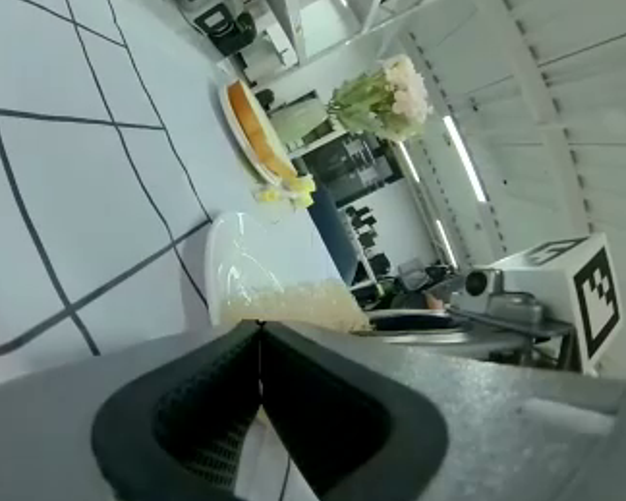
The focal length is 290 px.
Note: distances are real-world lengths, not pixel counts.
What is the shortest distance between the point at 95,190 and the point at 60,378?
71 millimetres

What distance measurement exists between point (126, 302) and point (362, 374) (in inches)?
3.20

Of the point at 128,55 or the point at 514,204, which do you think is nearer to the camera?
the point at 128,55

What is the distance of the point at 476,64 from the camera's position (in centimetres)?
274.0

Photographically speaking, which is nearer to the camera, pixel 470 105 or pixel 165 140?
pixel 165 140

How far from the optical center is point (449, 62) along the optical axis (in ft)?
10.426

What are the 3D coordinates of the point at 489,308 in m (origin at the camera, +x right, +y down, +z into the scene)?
(0.118, 0.042, 0.191)

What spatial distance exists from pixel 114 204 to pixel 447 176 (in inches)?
199.27

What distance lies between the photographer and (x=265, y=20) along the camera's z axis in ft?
4.984

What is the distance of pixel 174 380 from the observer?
0.220 feet

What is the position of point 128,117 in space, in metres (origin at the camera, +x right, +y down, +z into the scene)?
(-0.100, -0.070, 0.127)

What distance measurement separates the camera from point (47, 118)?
0.074 metres

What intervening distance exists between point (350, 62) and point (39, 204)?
5.182 meters

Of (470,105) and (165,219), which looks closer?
(165,219)

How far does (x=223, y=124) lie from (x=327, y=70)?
4974 millimetres

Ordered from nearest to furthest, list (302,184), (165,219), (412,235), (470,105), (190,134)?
1. (165,219)
2. (190,134)
3. (302,184)
4. (470,105)
5. (412,235)

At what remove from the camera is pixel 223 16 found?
3.035 ft

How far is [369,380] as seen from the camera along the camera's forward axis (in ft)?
0.233

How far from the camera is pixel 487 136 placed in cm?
340.3

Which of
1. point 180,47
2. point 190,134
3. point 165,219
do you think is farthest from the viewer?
point 180,47

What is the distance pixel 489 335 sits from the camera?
0.150 meters

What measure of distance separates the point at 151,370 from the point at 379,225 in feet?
17.497

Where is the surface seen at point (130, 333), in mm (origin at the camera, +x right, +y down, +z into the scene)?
(-62, 32, 91)
